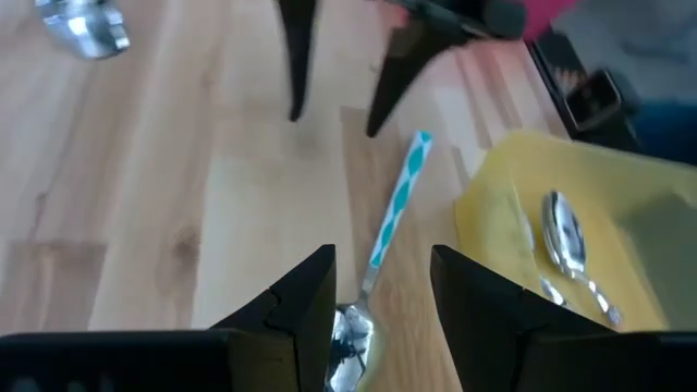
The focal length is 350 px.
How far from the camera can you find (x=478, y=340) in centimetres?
7.5

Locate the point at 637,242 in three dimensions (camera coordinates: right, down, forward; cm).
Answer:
(22.9, 3.4, 28.0)

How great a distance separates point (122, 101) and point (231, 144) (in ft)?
0.233

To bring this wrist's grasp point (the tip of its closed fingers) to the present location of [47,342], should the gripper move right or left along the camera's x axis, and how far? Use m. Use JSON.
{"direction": "left", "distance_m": 0.041}

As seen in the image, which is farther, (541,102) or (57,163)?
(541,102)

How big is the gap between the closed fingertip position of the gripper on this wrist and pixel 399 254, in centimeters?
11.7

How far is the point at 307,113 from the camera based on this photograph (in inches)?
10.13

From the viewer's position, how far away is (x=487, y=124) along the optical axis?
1.025 feet

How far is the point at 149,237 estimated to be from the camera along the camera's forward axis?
0.606ft

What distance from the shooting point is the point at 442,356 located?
20.0 centimetres

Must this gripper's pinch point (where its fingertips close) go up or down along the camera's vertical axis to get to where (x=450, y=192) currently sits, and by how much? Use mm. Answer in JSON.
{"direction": "up", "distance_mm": 24}

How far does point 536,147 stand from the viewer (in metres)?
0.225

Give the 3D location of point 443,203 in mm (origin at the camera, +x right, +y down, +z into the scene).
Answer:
(66, 3, 255)

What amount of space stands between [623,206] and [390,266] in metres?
0.203

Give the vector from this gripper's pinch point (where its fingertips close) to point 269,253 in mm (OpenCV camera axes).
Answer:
(-57, 11, 90)

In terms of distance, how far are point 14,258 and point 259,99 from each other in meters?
0.161

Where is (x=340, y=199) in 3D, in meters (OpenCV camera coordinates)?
(-0.008, 0.000, 0.230)

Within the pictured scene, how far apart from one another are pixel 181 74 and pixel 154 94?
25mm

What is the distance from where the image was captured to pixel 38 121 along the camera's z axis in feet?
0.646

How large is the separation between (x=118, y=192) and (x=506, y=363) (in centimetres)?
20.4

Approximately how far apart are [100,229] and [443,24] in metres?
0.210

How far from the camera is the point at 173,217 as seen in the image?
193mm

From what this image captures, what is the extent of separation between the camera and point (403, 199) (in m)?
0.233

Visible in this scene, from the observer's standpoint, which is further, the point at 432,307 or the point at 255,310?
the point at 432,307

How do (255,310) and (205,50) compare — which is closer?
(255,310)

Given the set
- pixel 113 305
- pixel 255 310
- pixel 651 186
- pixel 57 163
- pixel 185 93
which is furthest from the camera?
pixel 651 186

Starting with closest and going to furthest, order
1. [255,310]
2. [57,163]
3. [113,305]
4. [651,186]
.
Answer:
1. [255,310]
2. [113,305]
3. [57,163]
4. [651,186]
